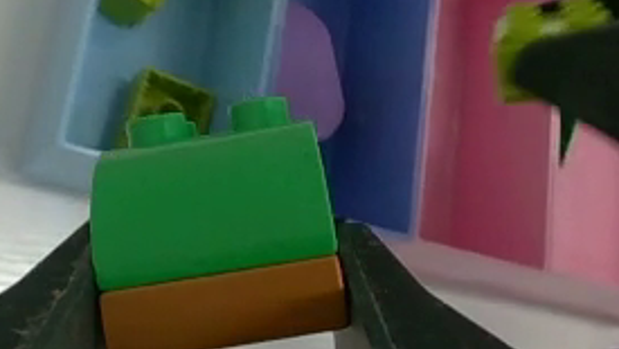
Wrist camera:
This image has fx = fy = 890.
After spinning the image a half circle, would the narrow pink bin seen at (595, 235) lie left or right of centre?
Left
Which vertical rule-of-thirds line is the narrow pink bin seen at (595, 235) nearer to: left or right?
Right
